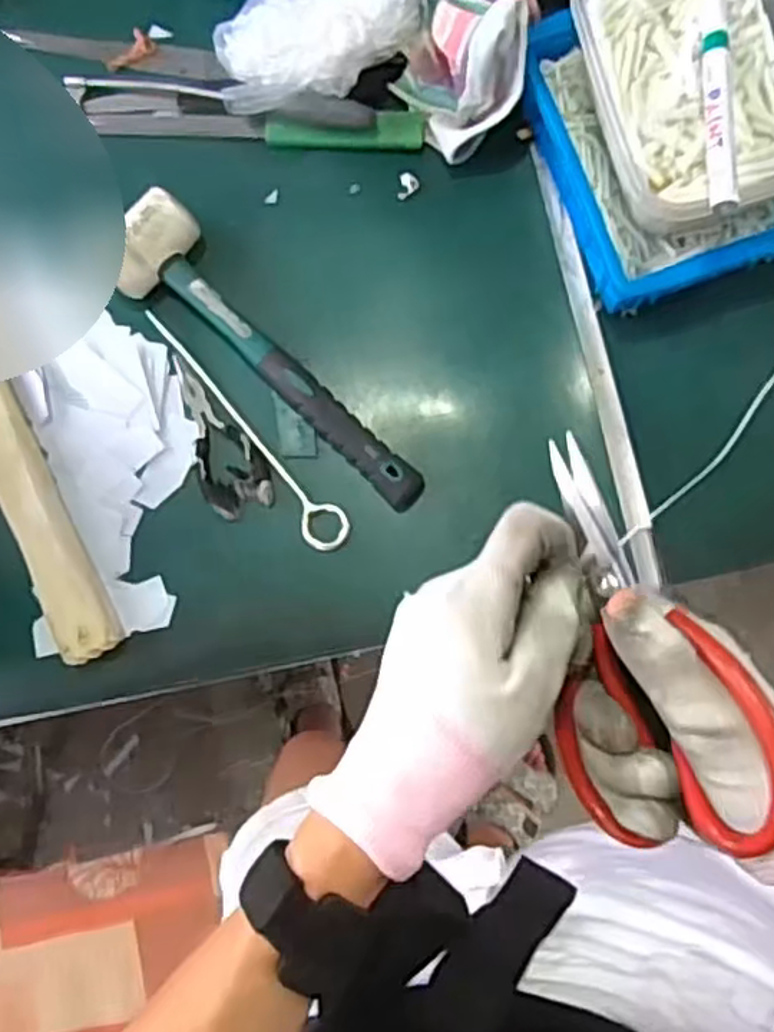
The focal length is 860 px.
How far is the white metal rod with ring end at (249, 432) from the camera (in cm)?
61.7
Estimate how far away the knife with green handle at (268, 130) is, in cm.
64.2
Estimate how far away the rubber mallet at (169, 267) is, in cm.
60.9
